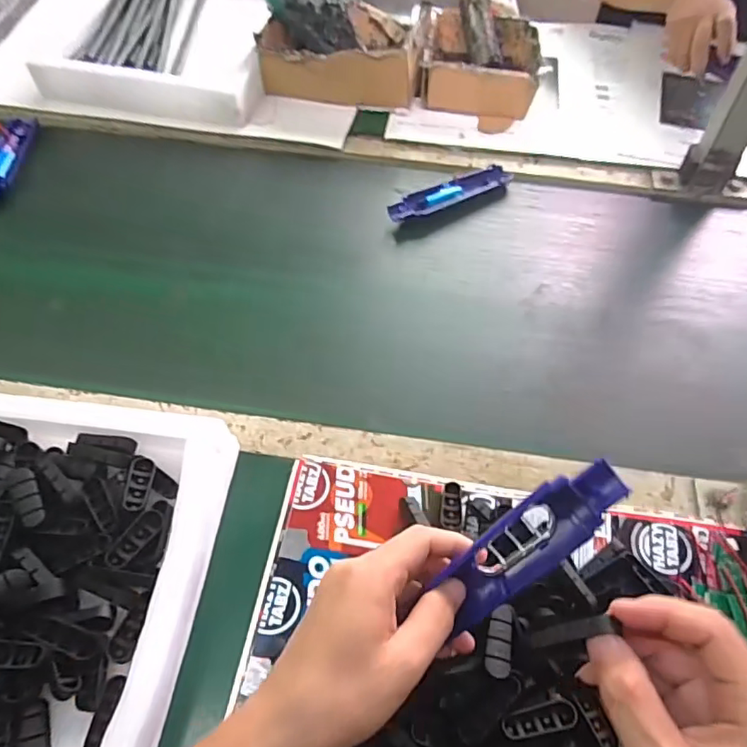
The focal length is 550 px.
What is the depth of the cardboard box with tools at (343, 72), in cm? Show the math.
Edges: (255, 39), (421, 57)
Actual span ≈ 23.3 cm
Span in the image = √((421 − 255)² + (57 − 39)²) = 167 px
Depth = focal length × actual span / span in the image = 550 × 23.3 / 167 = 76.7 cm
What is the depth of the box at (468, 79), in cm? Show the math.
Edges: (427, 65), (538, 82)
Actual span ≈ 15.9 cm
Span in the image = √((538 − 427)² + (82 − 65)²) = 112 px
Depth = focal length × actual span / span in the image = 550 × 15.9 / 112 = 78.1 cm
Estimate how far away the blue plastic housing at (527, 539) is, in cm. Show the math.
Edges: (452, 628), (628, 491)
Actual span ≈ 12.0 cm
Span in the image = √((628 − 452)² + (628 − 491)²) = 223 px
Depth = focal length × actual span / span in the image = 550 × 12.0 / 223 = 29.6 cm
